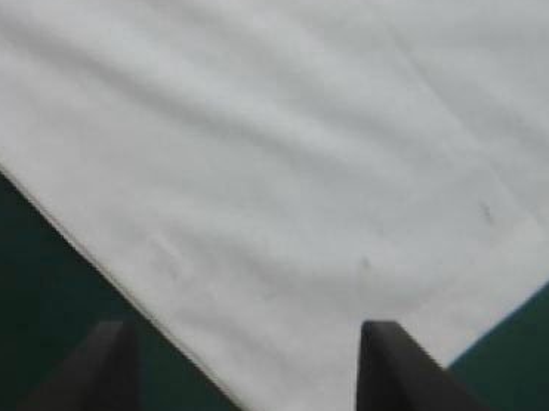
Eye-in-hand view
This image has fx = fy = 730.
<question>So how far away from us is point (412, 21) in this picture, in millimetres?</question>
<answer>approx. 253 mm</answer>
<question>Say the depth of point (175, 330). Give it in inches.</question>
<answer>approx. 9.9 in</answer>
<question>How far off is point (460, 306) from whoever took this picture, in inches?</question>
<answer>approx. 10.6 in</answer>
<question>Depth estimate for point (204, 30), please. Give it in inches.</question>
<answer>approx. 9.5 in</answer>
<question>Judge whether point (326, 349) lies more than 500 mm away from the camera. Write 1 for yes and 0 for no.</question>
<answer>0</answer>
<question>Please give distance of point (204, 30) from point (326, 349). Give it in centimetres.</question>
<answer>approx. 11.9 cm</answer>
